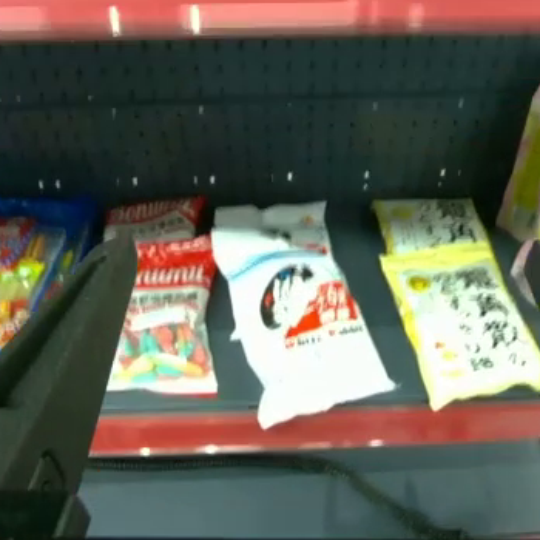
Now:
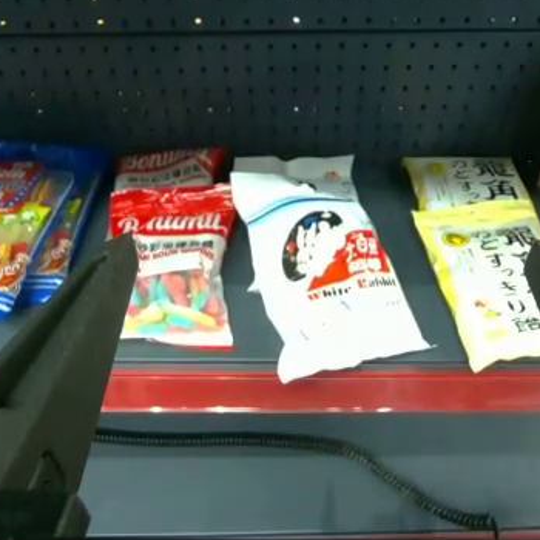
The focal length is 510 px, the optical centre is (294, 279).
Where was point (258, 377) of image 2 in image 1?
[242, 417]
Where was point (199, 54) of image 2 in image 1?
[180, 119]
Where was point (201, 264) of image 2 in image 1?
[186, 317]
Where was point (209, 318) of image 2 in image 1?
[195, 367]
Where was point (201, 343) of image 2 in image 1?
[188, 390]
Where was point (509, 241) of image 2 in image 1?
[467, 284]
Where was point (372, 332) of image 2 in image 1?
[342, 378]
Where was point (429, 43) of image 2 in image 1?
[390, 105]
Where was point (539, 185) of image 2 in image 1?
[496, 224]
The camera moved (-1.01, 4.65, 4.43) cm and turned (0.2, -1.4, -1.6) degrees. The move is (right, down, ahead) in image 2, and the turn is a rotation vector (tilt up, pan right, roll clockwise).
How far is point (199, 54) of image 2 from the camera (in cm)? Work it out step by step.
Match in image 1: (180, 119)
Lens distortion: small
With the camera's turn undone = (180, 119) rotated by (-0.2, 1.4, 1.6) degrees = (198, 119)
Disparity in y = 119 - 54 = 65 px
Pixels from centre = 119 - 279 = -160 px
Depth = (focal length * move down - pixels from centre * move ahead) / disparity = (510 * 4.65 - (-160) * 4.43) / 65 = (2371.5 - (-708.8)) / 65 = 3080.3 / 65 = 47.4 cm
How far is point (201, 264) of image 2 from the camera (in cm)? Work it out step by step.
Match in image 1: (186, 317)
Lens distortion: small
With the camera's turn undone = (186, 317) rotated by (-0.2, 1.4, 1.6) degrees = (198, 316)
Disparity in y = 316 - 264 = 52 px
Pixels from centre = 316 - 279 = 37 px
Depth = (focal length * move down - pixels from centre * move ahead) / disparity = (510 * 4.65 - 37 * 4.43) / 52 = (2371.5 - 163.91) / 52 = 2207.59 / 52 = 42.5 cm
